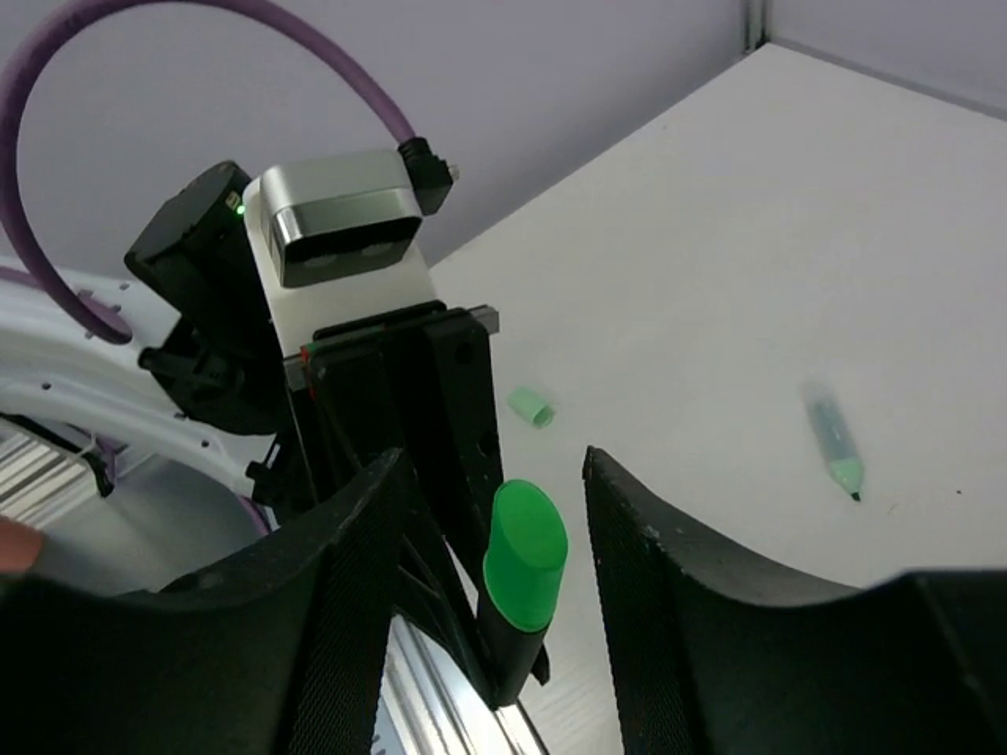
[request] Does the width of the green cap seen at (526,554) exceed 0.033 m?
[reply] no
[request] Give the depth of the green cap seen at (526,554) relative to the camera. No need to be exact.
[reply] ~0.15 m
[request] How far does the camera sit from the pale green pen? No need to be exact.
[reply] ~0.48 m
